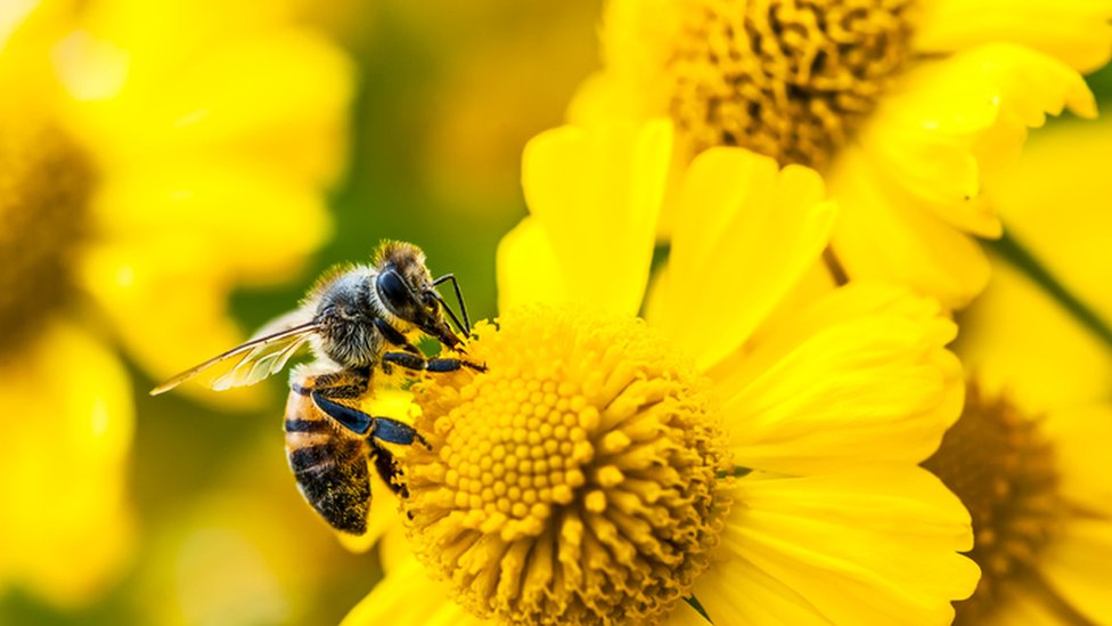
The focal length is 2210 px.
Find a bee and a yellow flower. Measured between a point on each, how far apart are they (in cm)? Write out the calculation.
Bee: pixel (344, 373), depth ≈ 9.8 cm
Yellow flower: pixel (683, 417), depth ≈ 9.3 cm
Difference in the image plane ≈ 1.5 cm
Depth difference = 9.8 - 9.3 = 0.5 cm
Total distance = √(difference in the image plane² + depth difference²) = √(1.5² + 0.5²) = 1.6 cm
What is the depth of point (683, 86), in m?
0.106
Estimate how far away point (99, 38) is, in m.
0.131
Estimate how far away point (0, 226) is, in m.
0.123
